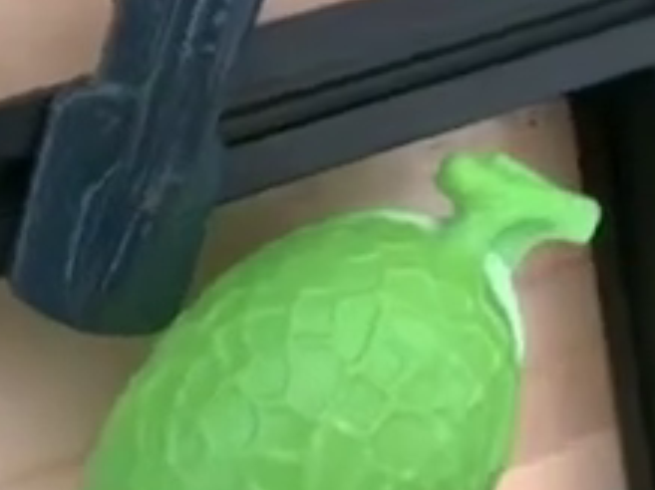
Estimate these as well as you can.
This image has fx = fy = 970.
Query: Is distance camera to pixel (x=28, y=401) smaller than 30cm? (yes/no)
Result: Yes.
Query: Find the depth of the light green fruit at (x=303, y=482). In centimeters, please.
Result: 11.7cm.
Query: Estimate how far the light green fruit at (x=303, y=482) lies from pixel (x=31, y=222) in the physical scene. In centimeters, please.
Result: 4.5cm.
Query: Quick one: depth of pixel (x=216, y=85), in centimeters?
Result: 11.4cm.
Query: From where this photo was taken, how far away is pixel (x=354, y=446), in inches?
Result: 4.7in.
